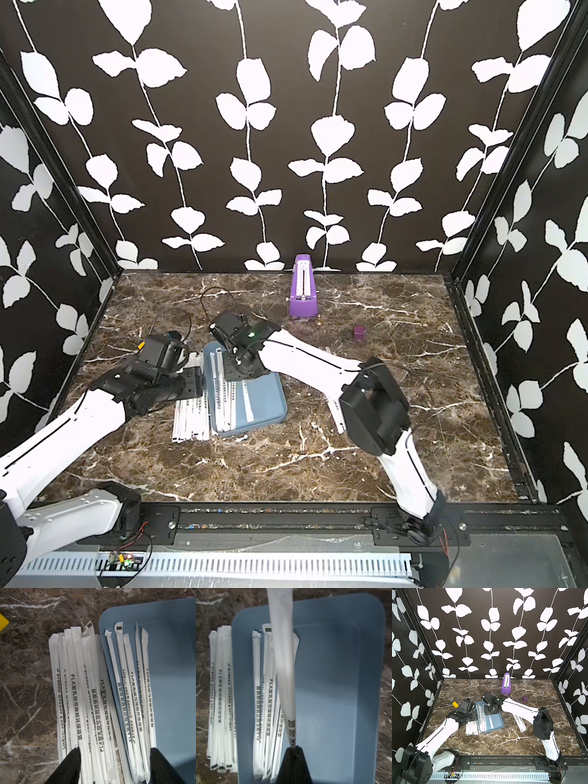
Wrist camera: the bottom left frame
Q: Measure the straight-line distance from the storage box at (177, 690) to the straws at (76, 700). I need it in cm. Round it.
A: Just about 17 centimetres.
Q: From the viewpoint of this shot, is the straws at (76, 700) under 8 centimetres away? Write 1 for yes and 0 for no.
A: 0
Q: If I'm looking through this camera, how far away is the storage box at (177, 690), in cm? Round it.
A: Its depth is about 20 centimetres.
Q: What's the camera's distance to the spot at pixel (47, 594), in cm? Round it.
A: Close to 21 centimetres.
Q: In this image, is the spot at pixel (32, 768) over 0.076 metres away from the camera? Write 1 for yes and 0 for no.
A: 1
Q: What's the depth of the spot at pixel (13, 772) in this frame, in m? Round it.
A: That's 0.19 metres.
